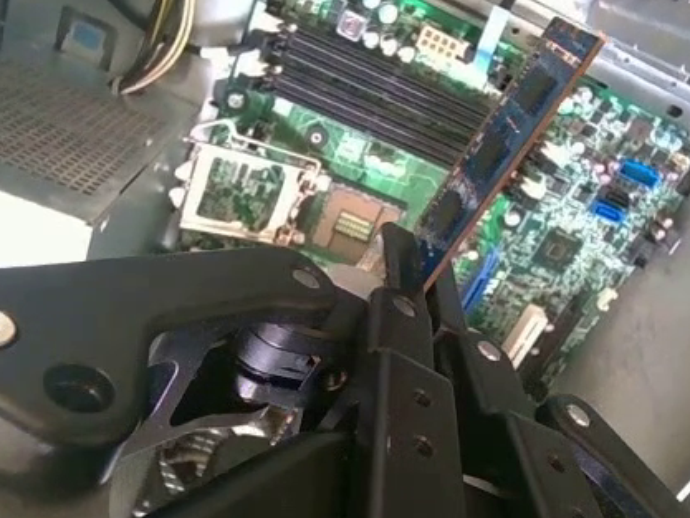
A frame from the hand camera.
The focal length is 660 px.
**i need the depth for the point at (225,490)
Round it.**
7 cm.

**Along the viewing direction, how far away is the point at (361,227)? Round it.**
36 cm.

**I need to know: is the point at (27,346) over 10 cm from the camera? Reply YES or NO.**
NO.

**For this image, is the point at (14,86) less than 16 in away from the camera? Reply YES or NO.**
YES.

